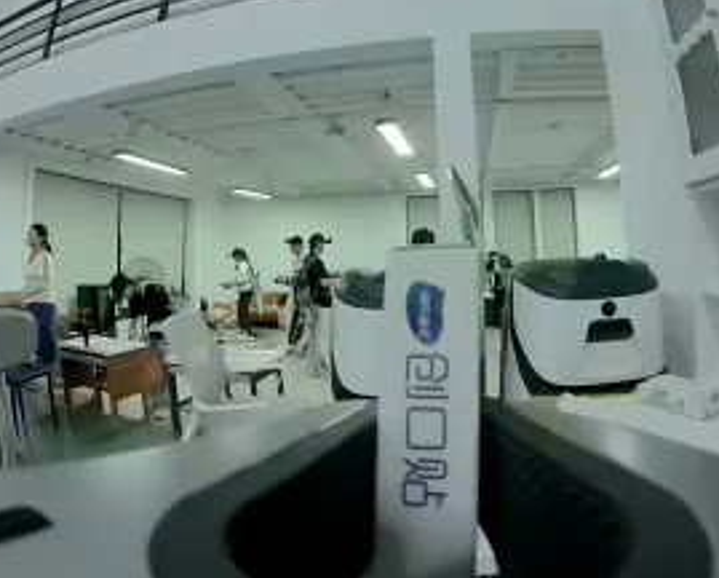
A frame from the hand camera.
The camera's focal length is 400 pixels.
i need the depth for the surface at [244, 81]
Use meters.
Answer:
2.87 metres
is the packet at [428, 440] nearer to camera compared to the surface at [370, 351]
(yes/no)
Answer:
Yes
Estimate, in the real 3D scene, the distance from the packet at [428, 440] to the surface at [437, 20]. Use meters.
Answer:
2.43 metres
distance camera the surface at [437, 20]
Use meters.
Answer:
1.93 metres
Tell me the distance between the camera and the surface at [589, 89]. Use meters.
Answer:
2.93 metres
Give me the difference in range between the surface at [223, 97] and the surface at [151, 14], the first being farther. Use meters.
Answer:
0.70 metres
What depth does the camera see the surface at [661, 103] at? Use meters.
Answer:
1.19 metres
